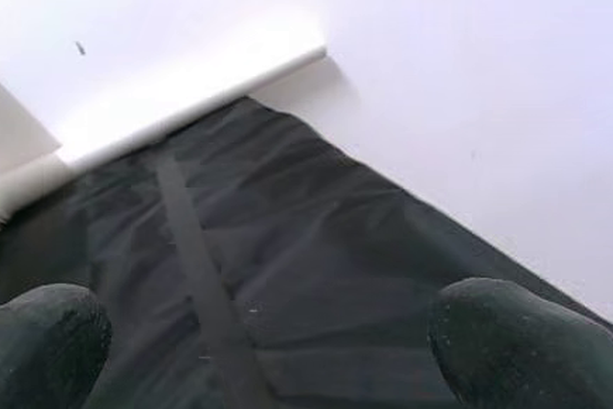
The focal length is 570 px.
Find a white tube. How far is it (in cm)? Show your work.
Position in the image: (128, 119)
Edge pixels: (130, 84), (159, 139)
Apparent span = √((159 − 130)² + (139 − 84)²) = 62 px
Actual span ≈ 5.7 cm
Depth = focal length × actual span / apparent span = 570 × 5.7 / 62 = 52.4 cm
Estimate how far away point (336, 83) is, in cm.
54.8
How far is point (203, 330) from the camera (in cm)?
27.3
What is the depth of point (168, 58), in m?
0.526
